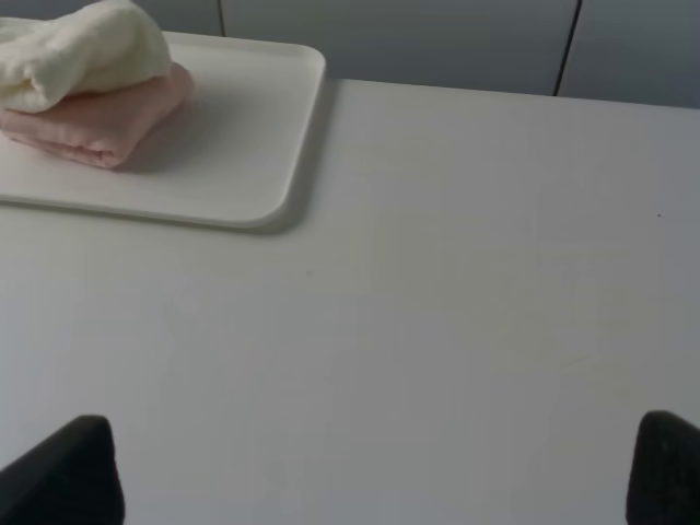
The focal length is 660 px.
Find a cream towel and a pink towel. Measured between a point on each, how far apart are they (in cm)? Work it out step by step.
Cream towel: at (83, 49), depth ≈ 48.1 cm
Pink towel: at (105, 114), depth ≈ 53.0 cm
Offset in the image plane ≈ 3.5 cm
Depth offset = 53.0 − 48.1 = 4.9 cm
Total distance = √(offset in the image plane² + depth offset²) = √(3.5² + 4.9²) = 6.0 cm
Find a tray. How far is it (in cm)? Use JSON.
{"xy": [236, 163], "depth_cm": 55.9}
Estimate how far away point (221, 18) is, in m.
0.67
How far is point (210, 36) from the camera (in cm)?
66.5
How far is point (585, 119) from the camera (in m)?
0.61
